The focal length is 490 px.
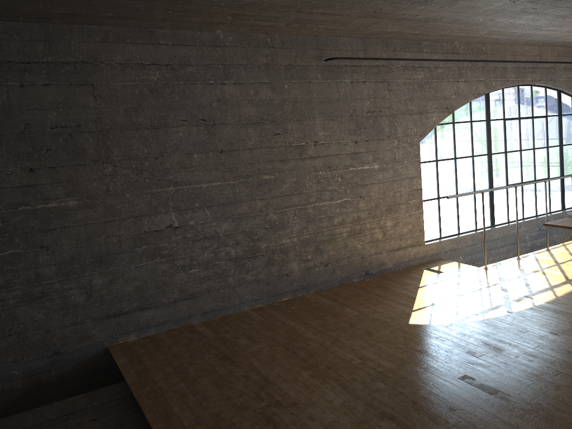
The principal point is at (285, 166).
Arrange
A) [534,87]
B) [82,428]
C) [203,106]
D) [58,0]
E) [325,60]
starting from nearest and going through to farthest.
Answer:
[82,428], [58,0], [203,106], [325,60], [534,87]

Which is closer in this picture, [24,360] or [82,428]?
[82,428]

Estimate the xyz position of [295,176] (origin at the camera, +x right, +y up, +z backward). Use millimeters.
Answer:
(94, -93, -4744)

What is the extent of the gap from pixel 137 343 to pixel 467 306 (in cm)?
275

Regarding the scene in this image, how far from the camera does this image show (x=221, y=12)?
368cm

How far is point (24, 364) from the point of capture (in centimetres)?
362

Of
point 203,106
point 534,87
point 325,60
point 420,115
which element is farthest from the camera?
point 534,87

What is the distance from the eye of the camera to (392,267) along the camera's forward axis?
5.38m

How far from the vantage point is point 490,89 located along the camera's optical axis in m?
6.13

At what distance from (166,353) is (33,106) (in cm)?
208

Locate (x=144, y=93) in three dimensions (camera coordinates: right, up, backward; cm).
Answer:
(-115, 59, -401)

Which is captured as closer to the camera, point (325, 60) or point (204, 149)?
point (204, 149)

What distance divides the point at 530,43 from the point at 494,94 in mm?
32192

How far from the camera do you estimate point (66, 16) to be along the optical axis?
350 cm

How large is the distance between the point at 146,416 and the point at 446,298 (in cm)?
278

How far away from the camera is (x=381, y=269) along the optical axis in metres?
5.31

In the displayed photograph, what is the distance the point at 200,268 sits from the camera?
4.28m

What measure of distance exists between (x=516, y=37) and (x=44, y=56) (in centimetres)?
503

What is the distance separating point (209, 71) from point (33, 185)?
1.67 m

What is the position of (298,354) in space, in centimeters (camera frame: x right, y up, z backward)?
(9, -134, -352)

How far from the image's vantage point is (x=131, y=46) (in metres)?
3.95

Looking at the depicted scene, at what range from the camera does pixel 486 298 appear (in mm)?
4381

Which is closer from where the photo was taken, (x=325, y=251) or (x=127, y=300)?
(x=127, y=300)
